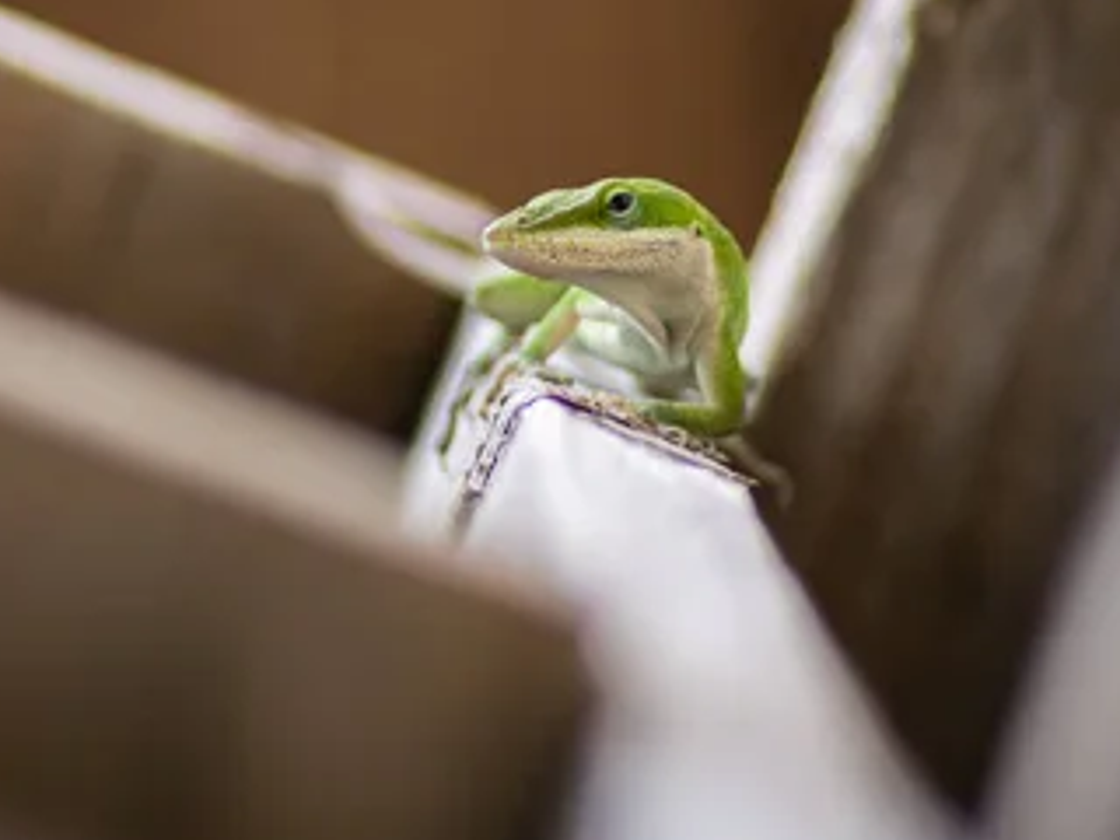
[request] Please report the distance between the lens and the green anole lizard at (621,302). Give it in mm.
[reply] I'd estimate 212 mm.
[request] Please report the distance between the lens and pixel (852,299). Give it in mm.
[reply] I'd estimate 161 mm.
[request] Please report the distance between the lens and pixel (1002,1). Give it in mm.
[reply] I'd estimate 159 mm.
